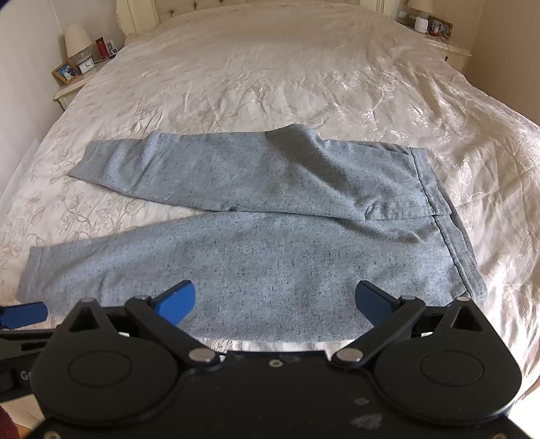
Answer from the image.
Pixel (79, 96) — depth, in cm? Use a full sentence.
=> Relative to the camera, pixel (79, 96) sits at a depth of 78.1 cm.
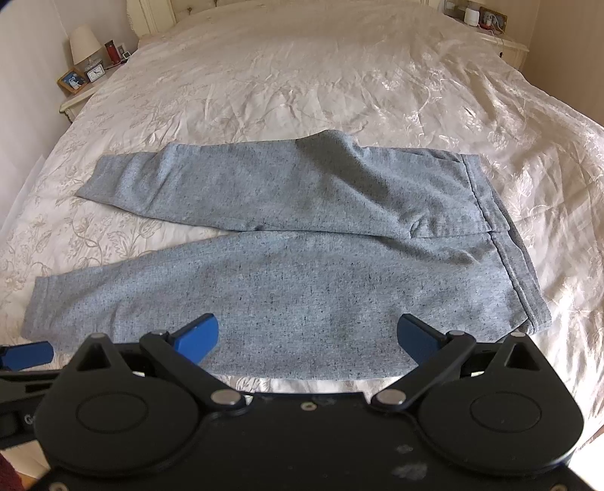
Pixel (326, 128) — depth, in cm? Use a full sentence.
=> Relative to the camera, pixel (326, 128) sits at a depth of 56.3 cm.
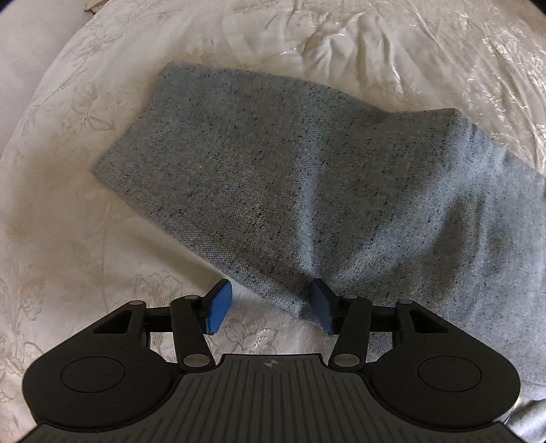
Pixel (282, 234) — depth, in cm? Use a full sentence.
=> Relative to the camera, pixel (282, 234) sits at a depth of 16.1 cm.
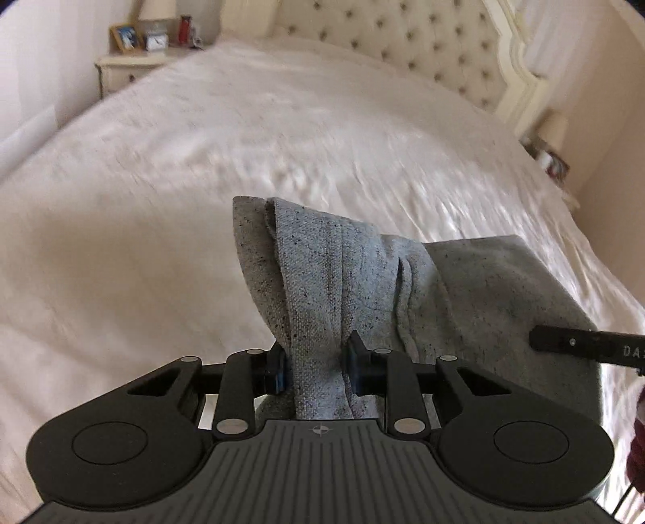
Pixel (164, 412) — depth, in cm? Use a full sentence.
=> Relative to the camera, pixel (164, 412) sits at a depth of 6.4 cm.
